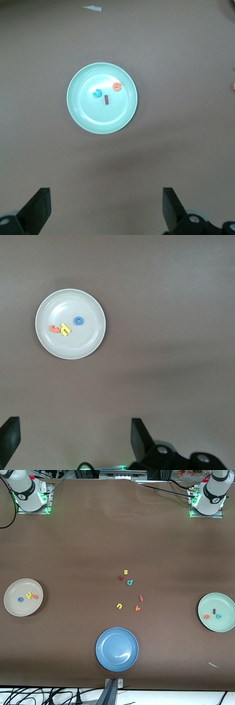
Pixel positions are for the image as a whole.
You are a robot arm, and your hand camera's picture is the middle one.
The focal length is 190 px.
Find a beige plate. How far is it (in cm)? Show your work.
Position in the image: (89, 345)
Endpoints: (35, 324), (105, 324)
Size in the image = 105 - 35 = 70 px
Real size ≈ 19.9 cm
Depth = focal length × real size / size in the image = 190 × 19.9 / 70 = 54.0 cm
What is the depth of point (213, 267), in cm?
53.3
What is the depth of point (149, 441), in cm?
11.4
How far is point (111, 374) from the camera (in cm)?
59.3
